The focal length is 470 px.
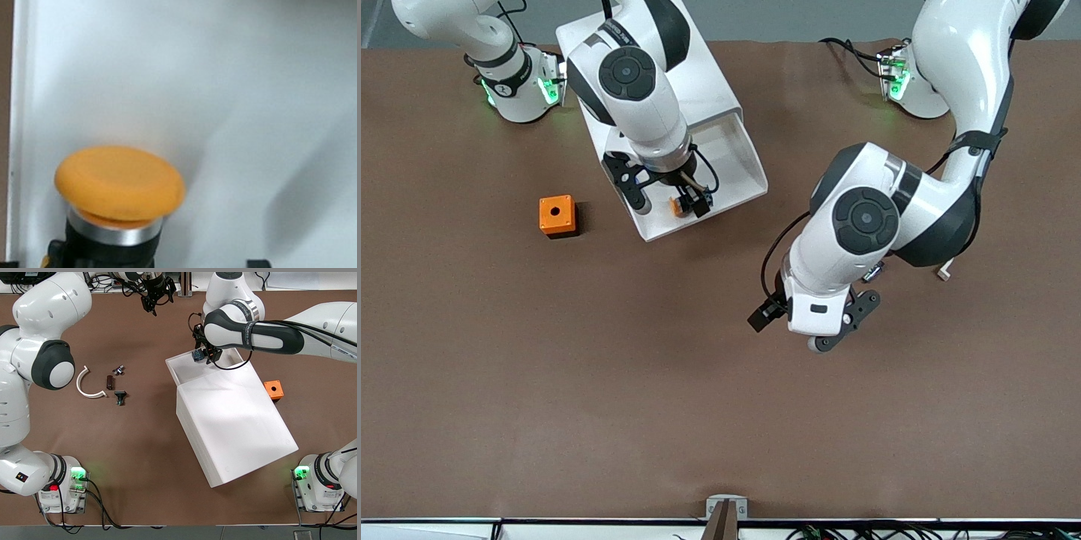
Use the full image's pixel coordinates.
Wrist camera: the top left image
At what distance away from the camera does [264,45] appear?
0.142m

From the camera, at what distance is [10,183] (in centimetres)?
14.8

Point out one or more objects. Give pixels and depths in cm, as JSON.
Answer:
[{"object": "button", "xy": [109, 262], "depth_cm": 13.9}]

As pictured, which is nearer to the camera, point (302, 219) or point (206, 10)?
point (206, 10)

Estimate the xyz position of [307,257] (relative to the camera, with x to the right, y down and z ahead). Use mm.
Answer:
(46, 44, 172)

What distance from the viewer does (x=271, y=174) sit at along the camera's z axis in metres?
0.159

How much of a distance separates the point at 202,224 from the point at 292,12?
0.251ft

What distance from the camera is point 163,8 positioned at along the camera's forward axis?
0.135 meters

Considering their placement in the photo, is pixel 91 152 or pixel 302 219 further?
pixel 302 219

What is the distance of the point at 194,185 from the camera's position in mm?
158

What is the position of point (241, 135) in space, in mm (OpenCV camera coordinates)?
(20, 0, 153)

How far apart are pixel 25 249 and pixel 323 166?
104mm

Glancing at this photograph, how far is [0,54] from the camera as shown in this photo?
358mm

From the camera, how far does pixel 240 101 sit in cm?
14.8

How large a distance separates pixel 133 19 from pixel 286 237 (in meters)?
0.093

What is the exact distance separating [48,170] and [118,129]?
0.087 ft

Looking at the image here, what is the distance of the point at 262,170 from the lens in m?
0.158

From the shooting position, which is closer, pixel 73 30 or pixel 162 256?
pixel 73 30
